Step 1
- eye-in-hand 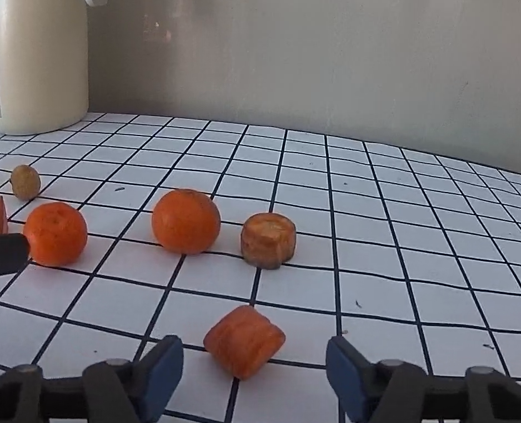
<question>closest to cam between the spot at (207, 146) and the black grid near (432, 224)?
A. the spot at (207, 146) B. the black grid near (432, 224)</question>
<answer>B. the black grid near (432, 224)</answer>
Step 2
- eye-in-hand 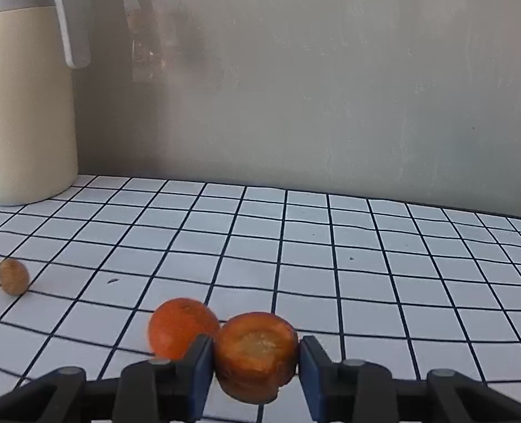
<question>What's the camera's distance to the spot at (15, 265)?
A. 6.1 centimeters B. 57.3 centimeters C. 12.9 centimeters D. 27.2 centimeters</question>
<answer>D. 27.2 centimeters</answer>
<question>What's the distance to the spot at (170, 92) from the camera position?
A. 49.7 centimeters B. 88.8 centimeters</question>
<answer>A. 49.7 centimeters</answer>
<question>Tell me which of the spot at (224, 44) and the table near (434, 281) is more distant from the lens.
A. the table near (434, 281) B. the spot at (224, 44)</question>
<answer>B. the spot at (224, 44)</answer>
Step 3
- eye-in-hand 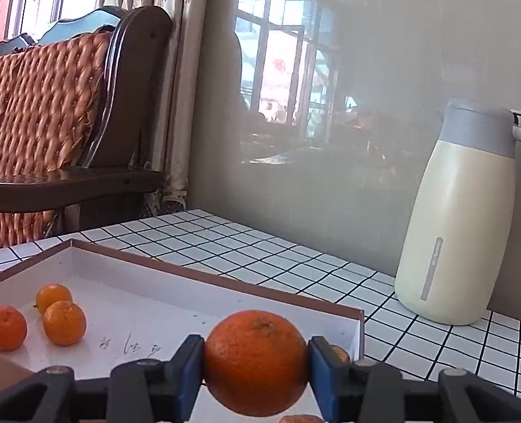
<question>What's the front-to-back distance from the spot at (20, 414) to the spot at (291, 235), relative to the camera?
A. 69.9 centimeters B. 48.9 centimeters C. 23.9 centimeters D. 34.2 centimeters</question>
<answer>A. 69.9 centimeters</answer>
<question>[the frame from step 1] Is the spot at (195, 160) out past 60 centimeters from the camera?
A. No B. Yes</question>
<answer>A. No</answer>
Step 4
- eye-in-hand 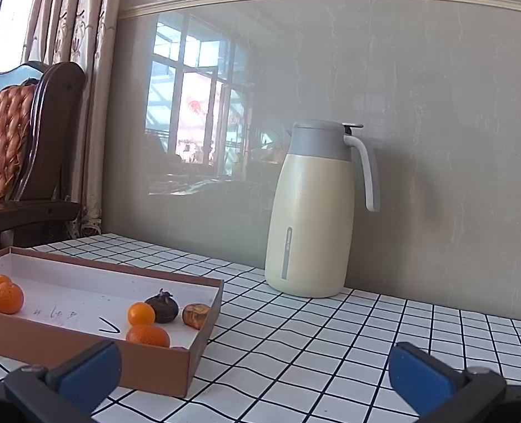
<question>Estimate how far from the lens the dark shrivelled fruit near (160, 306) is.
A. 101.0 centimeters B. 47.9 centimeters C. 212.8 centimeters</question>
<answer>B. 47.9 centimeters</answer>
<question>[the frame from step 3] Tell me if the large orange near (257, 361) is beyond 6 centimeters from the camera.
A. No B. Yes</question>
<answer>B. Yes</answer>
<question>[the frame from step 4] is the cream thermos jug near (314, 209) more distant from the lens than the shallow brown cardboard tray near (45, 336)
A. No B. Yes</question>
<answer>B. Yes</answer>
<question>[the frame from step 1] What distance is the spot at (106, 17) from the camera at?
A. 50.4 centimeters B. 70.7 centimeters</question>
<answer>A. 50.4 centimeters</answer>
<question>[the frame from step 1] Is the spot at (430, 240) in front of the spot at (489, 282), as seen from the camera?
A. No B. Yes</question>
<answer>A. No</answer>
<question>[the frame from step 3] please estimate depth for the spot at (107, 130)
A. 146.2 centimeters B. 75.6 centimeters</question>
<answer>B. 75.6 centimeters</answer>
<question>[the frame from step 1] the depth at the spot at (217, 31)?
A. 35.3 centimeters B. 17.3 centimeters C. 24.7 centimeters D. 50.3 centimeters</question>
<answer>D. 50.3 centimeters</answer>
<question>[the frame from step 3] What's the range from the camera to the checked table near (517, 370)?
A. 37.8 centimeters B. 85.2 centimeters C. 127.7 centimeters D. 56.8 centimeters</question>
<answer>A. 37.8 centimeters</answer>
